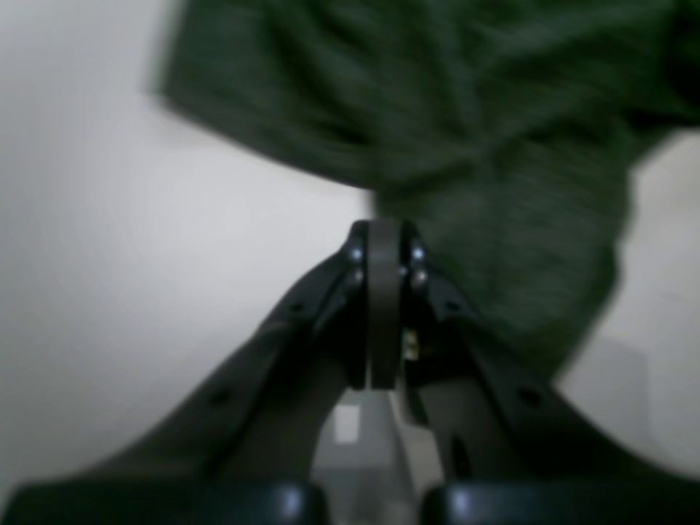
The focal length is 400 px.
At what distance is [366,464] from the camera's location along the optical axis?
0.473 ft

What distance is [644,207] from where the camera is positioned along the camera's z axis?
0.15 m

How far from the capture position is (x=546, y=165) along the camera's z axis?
148 mm

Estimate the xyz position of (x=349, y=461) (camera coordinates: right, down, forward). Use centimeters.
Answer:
(0.0, 7.3, 14.5)

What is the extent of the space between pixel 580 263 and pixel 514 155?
0.156 ft

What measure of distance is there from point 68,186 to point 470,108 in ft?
0.51

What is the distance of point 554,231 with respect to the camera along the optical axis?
143mm

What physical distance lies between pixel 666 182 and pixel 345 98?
130mm

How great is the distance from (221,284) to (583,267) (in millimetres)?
135

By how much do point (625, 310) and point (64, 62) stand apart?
0.24m

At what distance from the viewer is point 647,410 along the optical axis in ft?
0.47

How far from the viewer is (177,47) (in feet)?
0.52

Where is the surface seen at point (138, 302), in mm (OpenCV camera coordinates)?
(-78, 15, 153)

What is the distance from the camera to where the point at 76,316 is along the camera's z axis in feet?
0.51

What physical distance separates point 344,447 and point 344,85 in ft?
0.44

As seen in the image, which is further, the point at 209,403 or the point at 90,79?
the point at 90,79

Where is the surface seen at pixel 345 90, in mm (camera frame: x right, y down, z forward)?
(-1, -64, 150)

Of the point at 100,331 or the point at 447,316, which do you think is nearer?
the point at 447,316

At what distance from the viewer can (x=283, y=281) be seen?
15.1cm

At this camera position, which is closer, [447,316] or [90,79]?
[447,316]

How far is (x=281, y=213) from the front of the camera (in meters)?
0.15
